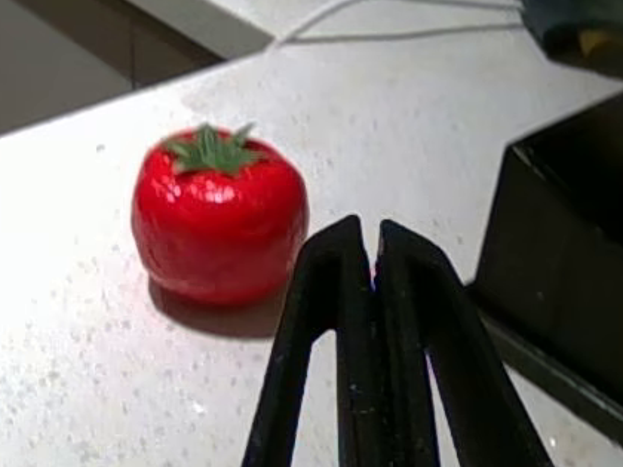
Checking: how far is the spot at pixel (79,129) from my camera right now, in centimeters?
about 54.1 centimeters

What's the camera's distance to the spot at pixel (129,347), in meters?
about 0.404 meters

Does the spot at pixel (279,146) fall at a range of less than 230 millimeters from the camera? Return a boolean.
false

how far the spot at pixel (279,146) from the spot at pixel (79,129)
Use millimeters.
about 112 millimeters

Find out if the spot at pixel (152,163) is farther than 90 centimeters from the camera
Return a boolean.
false

